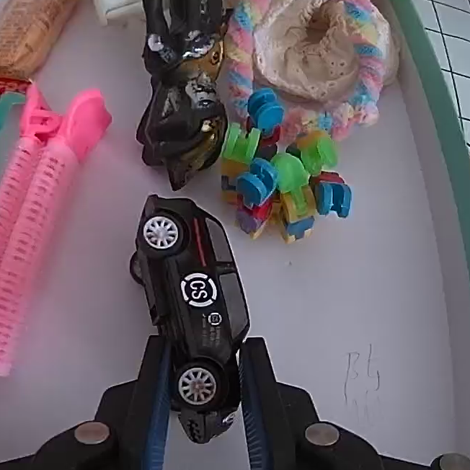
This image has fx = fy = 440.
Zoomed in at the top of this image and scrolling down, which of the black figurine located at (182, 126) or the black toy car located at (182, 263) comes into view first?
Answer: The black figurine.
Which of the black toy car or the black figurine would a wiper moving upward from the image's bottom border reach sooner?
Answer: The black toy car.
